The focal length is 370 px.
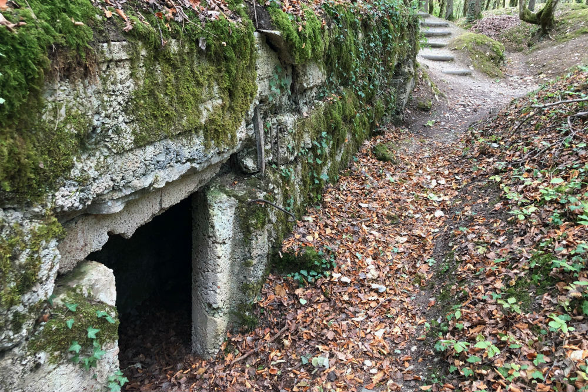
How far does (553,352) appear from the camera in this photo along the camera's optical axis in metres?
3.10

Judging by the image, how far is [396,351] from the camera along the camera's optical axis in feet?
13.5

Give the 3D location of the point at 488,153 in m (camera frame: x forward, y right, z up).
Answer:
(7.00, 3.66, 0.81)

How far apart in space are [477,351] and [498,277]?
979mm

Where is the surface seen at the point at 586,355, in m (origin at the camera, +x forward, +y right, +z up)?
(2.92, 2.30, -1.25)

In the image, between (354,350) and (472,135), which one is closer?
(354,350)

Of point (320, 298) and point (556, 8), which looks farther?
point (556, 8)

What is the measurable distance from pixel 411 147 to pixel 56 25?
773 centimetres

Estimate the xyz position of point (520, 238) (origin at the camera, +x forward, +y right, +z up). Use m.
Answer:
(4.38, 2.66, -0.50)

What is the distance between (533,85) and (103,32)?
13384mm

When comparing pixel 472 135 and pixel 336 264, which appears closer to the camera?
pixel 336 264

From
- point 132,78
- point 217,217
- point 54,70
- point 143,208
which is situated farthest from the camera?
point 217,217

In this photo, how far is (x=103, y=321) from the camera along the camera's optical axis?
2.99m

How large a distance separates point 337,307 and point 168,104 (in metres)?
3.12

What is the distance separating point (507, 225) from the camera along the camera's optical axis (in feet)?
15.6

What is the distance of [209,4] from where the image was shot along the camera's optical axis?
12.5 ft

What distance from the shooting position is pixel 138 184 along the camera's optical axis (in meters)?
3.24

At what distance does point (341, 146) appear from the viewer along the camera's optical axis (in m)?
6.93

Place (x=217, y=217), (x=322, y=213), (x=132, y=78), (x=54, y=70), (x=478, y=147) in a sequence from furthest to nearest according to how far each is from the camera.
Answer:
(x=478, y=147), (x=322, y=213), (x=217, y=217), (x=132, y=78), (x=54, y=70)

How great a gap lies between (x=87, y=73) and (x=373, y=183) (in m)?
5.36

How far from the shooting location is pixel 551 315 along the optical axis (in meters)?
3.34

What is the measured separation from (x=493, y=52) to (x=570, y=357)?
14.4 meters

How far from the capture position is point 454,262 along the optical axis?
4758 mm
